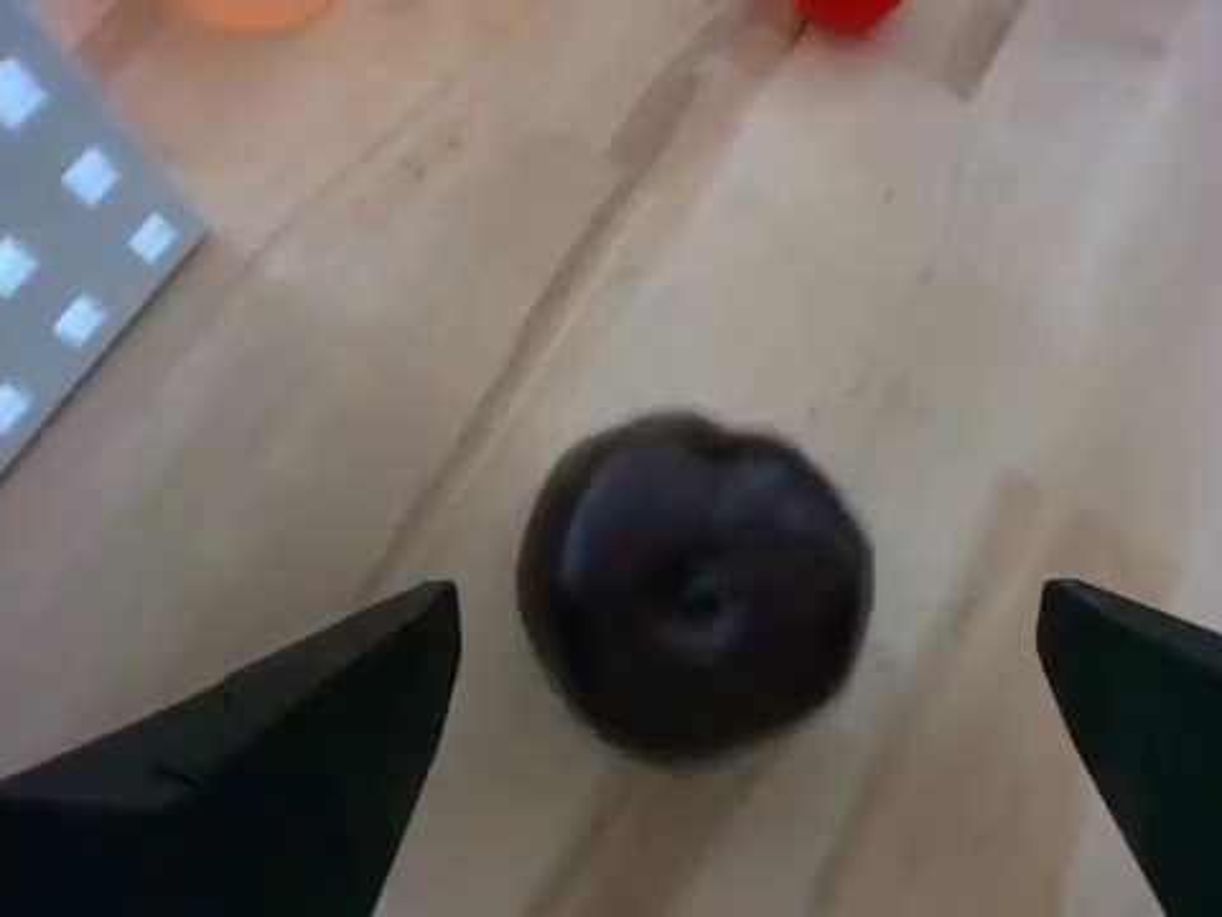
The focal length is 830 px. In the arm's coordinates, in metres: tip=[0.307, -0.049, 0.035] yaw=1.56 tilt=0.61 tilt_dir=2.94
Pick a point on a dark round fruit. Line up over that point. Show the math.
Dark round fruit: pixel (698, 548)
Where the gripper would land: (748, 611)
Gap right in the picture ≈ -0.006 m
Gap up in the picture ≈ 0.009 m
Picture right, in the arm's axes = (cos(yaw), sin(yaw)) = (cos(1.56), sin(1.56)) = (0.011, 1.000)
Picture up, in the arm's axes = (-sin(yaw), cos(yaw)) = (-1.000, 0.011)
Move = gap right × picture right + gap up × picture up = -0.006 × (0.011, 1.000) + 0.009 × (-1.000, 0.011) = (-0.009, -0.006) m
New position = tip + move = (0.307, -0.049) + (-0.009, -0.006) = (0.298, -0.055) m
Distance to move = √((-0.009)² + (-0.006)²) = 0.011 m
Lined up already (within 0.02 m)? 0.011 < 0.02, so yes
